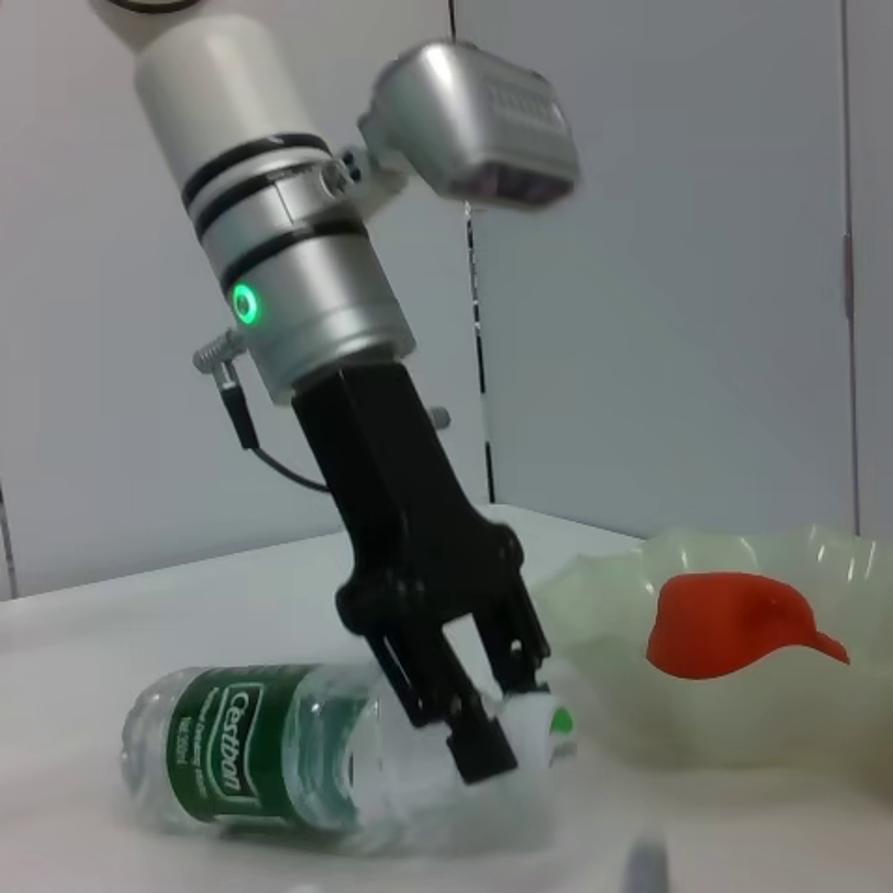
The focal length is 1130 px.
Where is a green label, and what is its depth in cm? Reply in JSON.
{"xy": [230, 714], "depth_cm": 41.9}
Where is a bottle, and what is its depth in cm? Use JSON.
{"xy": [273, 748], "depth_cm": 40.5}
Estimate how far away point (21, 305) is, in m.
0.836
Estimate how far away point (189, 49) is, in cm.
37.4
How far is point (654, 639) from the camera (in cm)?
51.5
